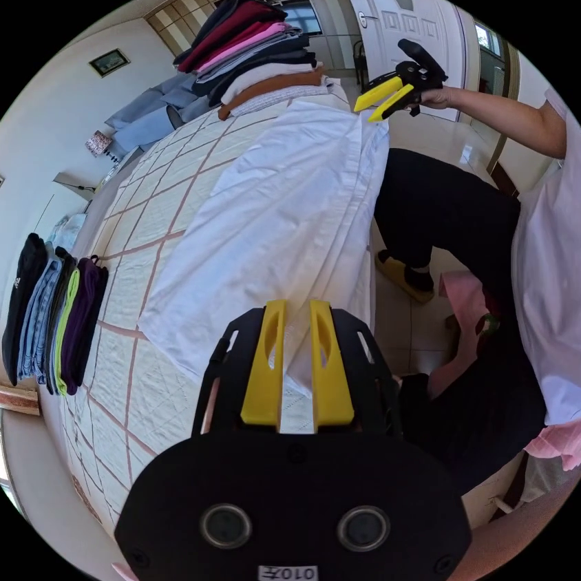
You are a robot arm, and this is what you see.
<question>Is the camera closer to point (235, 210) than to point (460, 315)?</question>
<answer>Yes.</answer>
<question>quick q: point (149, 239) farther from cam than point (394, 317)?</question>
<answer>No.</answer>
<question>Is point (322, 134) farther from the camera than point (216, 241)?</question>
<answer>Yes.</answer>
<question>Estimate the distance from the camera to point (447, 317). Use inches.</question>
<answer>It's 25.1 inches away.</answer>
<question>What distance is there between point (235, 210) and point (394, 317), in inches?</question>
<answer>Somewhere around 28.1 inches.</answer>
